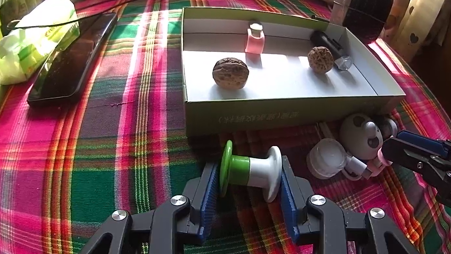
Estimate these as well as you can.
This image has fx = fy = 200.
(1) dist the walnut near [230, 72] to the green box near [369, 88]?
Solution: 192 millimeters
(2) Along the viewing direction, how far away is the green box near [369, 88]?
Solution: 231 millimeters
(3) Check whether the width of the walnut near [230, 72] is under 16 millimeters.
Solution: no
